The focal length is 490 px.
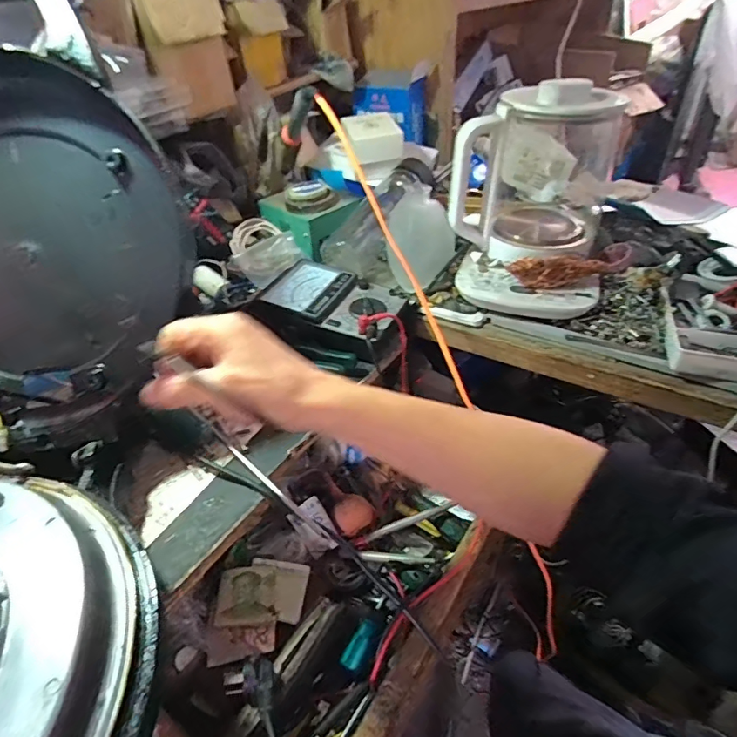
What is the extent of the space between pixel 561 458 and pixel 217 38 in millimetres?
712

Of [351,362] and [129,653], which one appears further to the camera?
[351,362]

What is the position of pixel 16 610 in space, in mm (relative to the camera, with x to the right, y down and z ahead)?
(-214, 147, 296)

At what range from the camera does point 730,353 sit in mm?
489

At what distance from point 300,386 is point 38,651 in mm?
216

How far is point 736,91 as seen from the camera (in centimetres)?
154.4

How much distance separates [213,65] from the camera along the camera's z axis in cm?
70.0

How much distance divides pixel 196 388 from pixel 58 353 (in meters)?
0.259

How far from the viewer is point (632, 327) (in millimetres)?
545

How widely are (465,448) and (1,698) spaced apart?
0.306m

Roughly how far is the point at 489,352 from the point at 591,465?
27.3cm

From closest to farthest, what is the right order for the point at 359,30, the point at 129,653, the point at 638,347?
1. the point at 129,653
2. the point at 638,347
3. the point at 359,30

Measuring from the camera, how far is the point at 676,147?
203.1cm

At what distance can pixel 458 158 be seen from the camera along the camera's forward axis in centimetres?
57.0

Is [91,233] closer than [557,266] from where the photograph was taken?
Yes

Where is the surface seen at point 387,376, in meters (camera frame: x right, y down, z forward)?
(0.024, 0.011, 0.624)

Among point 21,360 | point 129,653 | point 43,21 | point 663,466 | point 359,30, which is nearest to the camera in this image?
point 129,653

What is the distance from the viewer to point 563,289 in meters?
0.570

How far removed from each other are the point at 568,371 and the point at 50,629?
510 millimetres

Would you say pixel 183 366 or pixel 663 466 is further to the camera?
pixel 663 466

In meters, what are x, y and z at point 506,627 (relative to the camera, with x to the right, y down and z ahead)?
(0.271, 0.508, 0.957)

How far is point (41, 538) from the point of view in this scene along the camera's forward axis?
0.332m

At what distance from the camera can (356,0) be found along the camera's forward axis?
3.117 feet
